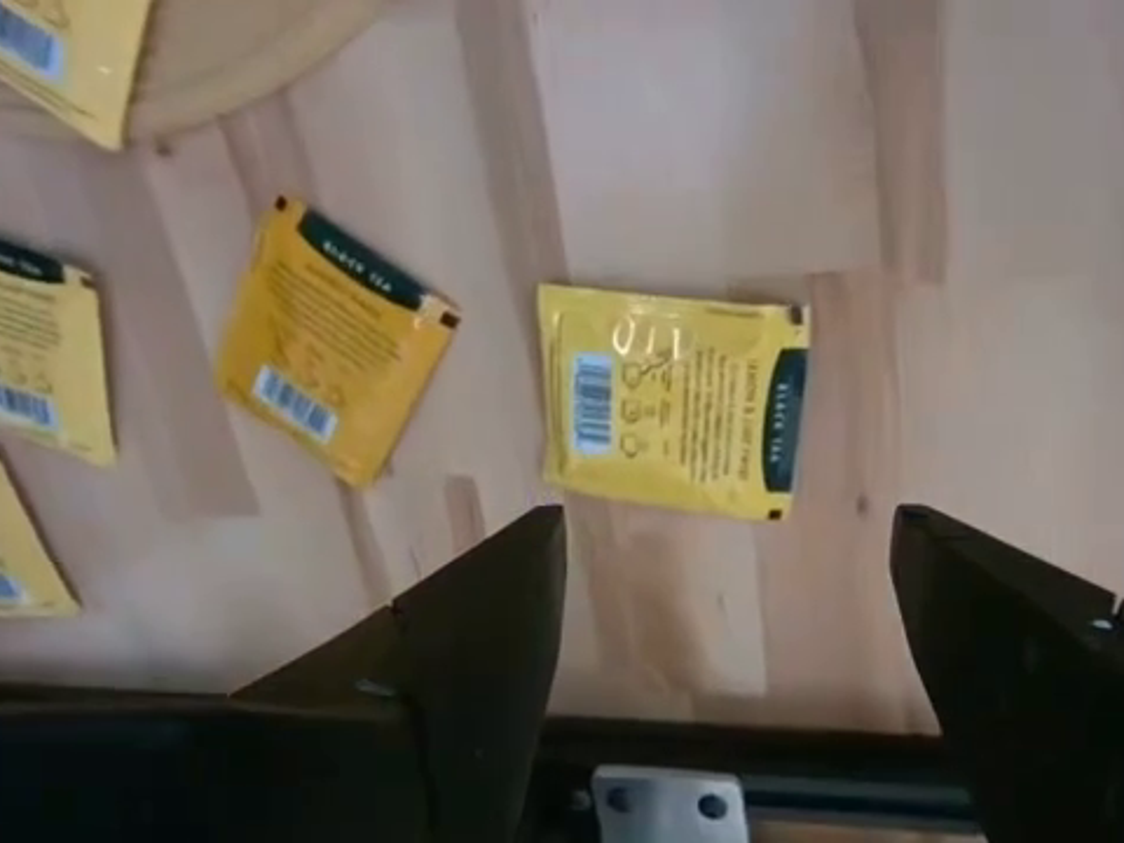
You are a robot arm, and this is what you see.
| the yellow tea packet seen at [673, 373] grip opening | 7.4 cm |
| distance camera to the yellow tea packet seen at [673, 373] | 21.4 cm |
